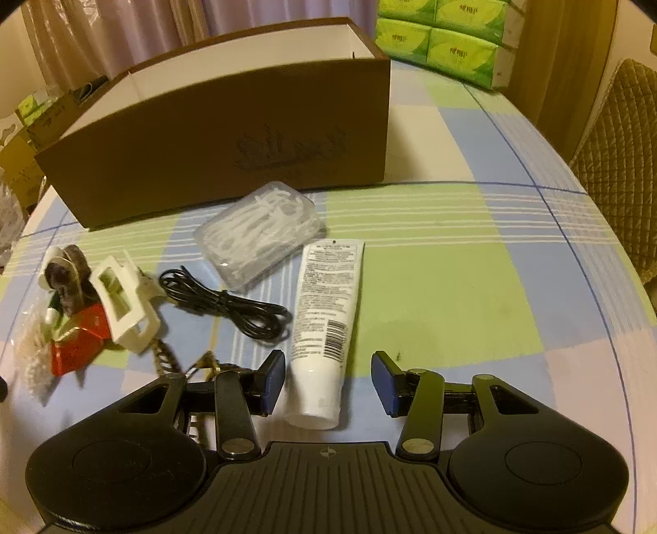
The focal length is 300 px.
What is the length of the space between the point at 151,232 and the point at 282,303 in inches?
6.15

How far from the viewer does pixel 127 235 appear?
25.6 cm

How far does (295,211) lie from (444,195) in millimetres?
129

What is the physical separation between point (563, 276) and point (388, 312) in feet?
0.501

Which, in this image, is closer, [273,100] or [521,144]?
[273,100]

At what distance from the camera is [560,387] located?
0.502 ft

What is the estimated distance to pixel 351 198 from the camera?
0.823 ft

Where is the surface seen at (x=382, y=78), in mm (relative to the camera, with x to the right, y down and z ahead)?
(38, -144, 176)

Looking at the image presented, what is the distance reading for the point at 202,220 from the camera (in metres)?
0.254

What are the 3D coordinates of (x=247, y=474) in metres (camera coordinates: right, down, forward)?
(-0.015, 0.035, 0.050)

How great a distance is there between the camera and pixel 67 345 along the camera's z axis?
16.5 centimetres

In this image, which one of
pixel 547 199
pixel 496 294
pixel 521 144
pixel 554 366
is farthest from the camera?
pixel 521 144

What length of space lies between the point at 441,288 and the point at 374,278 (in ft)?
0.153

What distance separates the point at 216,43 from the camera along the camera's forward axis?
29.3 cm

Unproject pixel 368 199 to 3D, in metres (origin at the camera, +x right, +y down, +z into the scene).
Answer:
(0.034, -0.074, 0.249)

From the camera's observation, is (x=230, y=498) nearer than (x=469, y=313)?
Yes

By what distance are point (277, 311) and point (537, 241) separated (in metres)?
0.214

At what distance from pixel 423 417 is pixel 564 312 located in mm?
188

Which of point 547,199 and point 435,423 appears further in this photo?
point 547,199

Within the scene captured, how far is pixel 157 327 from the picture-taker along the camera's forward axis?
18.9 centimetres

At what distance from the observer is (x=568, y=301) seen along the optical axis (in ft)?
0.605

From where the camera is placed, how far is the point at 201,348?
190 mm

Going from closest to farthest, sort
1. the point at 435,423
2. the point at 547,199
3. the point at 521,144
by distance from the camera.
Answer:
the point at 435,423 → the point at 547,199 → the point at 521,144
